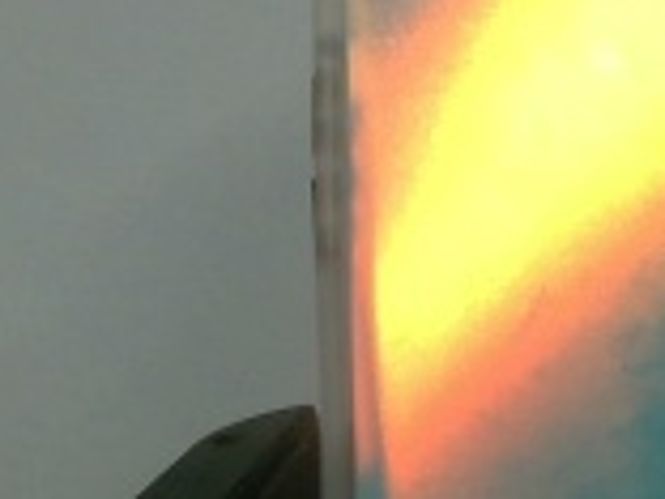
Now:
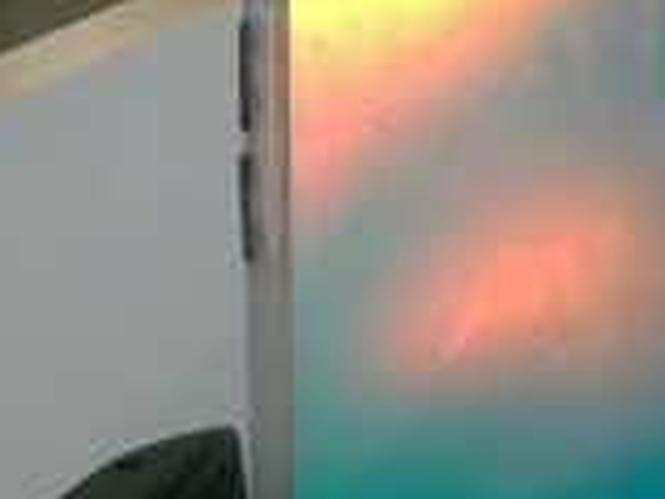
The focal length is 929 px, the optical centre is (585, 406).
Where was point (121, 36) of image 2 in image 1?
out of view
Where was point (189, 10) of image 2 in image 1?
out of view
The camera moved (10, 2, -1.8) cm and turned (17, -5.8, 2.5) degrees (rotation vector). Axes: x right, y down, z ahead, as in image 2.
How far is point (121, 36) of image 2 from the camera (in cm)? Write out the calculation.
Match in image 1: out of view, so can't triangulate
Estimated depth ≈ 39.9 cm
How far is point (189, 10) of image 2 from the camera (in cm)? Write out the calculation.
Match in image 1: out of view, so can't triangulate
Estimated depth ≈ 40.8 cm
